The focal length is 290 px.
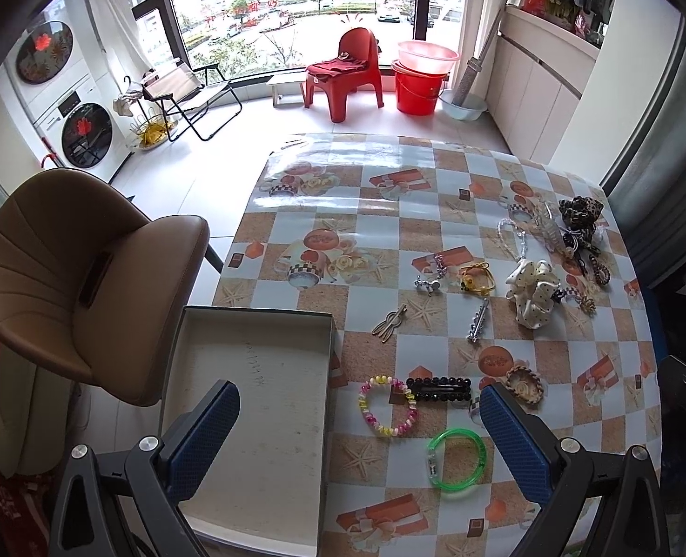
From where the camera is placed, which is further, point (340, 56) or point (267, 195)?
point (340, 56)

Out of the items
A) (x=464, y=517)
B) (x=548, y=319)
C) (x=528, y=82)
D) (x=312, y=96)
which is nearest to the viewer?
(x=464, y=517)

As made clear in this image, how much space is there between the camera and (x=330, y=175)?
497 mm

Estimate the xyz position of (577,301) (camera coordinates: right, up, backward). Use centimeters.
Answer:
(38.0, -2.8, -35.2)

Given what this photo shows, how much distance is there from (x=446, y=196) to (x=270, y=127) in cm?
155.6

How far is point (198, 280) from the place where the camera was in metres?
1.09

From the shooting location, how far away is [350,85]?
1.40 meters

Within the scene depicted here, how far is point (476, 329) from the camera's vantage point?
1.113ft

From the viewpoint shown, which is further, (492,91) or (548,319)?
(492,91)

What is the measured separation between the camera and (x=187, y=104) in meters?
1.47

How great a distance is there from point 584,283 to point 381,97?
5.600ft

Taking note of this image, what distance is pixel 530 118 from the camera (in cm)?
100.4

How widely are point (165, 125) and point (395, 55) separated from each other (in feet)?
5.65

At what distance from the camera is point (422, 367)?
32.9cm

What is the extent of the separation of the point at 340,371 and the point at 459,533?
26.0 centimetres

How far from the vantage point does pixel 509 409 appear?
8.2 centimetres

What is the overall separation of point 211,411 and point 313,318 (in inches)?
9.99

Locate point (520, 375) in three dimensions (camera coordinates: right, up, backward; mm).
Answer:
(233, -124, -310)

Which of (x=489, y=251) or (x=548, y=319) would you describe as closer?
(x=548, y=319)

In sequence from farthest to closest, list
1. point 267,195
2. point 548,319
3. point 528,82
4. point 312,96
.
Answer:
point 312,96, point 528,82, point 267,195, point 548,319

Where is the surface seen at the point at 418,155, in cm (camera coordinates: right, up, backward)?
(14.3, 24.2, -50.8)

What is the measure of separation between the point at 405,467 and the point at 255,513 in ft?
0.63

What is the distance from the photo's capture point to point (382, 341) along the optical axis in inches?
13.74
